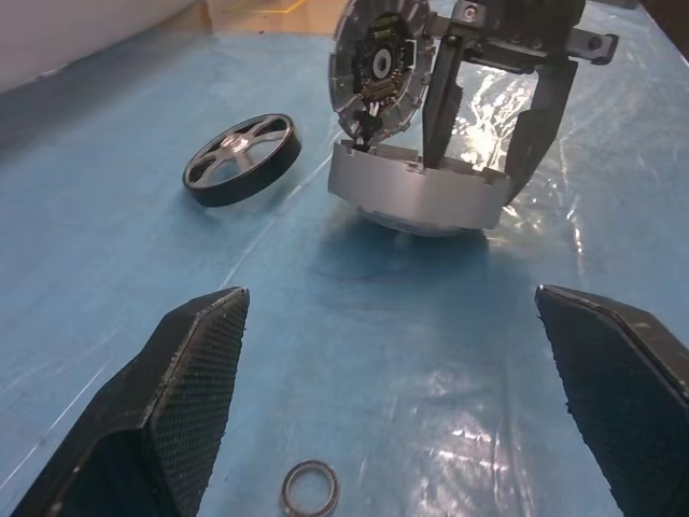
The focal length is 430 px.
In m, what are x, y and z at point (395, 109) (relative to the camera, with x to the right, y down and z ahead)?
(0.025, -0.073, 0.201)

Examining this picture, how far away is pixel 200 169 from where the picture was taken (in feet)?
0.981

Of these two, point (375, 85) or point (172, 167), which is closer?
point (375, 85)

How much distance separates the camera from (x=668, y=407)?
61mm

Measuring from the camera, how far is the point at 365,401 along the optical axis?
174 mm

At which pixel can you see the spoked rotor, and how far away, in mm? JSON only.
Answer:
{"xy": [242, 158], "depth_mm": 270}

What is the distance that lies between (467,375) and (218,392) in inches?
4.82

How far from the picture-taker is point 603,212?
0.242 meters

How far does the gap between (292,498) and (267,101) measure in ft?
1.202

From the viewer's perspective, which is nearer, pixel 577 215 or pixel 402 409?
pixel 402 409

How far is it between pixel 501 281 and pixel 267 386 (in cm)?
12.3

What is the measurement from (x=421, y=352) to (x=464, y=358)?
18 millimetres

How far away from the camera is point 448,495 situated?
145 millimetres

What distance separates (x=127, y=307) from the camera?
0.743 ft

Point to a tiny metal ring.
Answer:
(310, 488)

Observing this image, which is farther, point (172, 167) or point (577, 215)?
point (172, 167)

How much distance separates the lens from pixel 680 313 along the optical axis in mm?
187

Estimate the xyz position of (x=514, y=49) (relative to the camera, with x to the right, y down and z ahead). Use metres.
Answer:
(0.076, -0.095, 0.186)

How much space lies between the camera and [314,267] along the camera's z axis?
0.768ft
